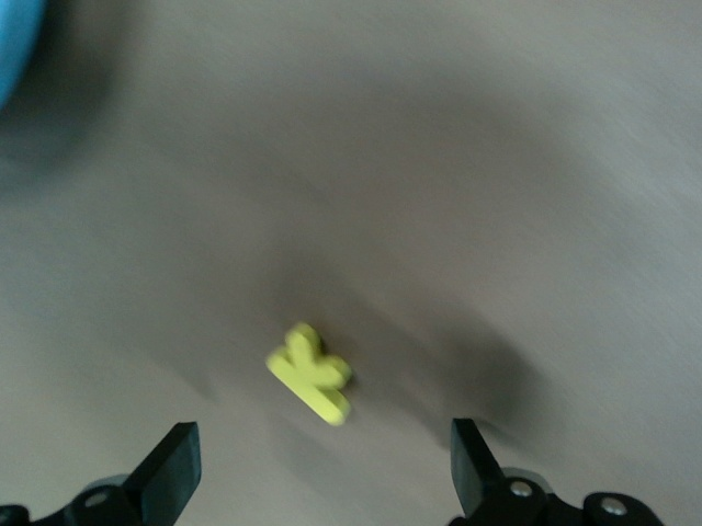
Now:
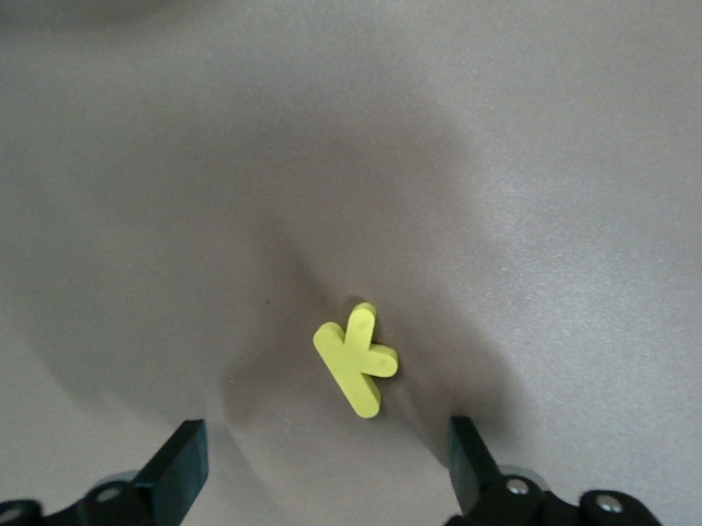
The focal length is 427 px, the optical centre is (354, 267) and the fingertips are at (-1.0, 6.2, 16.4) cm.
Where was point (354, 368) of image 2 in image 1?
[309, 382]
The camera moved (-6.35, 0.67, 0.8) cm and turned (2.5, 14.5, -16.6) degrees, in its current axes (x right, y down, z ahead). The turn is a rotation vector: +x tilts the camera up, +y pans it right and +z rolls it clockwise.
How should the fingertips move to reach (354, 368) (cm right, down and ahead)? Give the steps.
In image 1: (309, 382)
Lens distortion: small
With the camera's turn undone = (309, 382) rotated by (-2.5, -14.5, 16.6) degrees = (157, 375)
Shift in x = 157 - 354 = -197 px
Pixels from centre = 157 - 354 = -197 px
Depth = (focal length * move right - pixels from centre * move ahead) / shift = (427 * (-6.35) - (-197) * 0.8) / (-197) = (-2711.45 - (-157.6)) / (-197) = -2553.85 / (-197) = 13.0 cm
Right of the camera = (x - centre x) * depth / focal length = (354 - 354) * 13.0 / 427 = 0.0 cm
Down from the camera = (y - centre y) * depth / focal length = (368 - 267) * 13.0 / 427 = 3.1 cm
From the fingertips = (right, down, depth) - fingertips = (0.0, 3.1, 13.0) - (-1.0, 6.2, 16.4) = (1.0, -3.1, -3.4) cm
Between the fingers? no
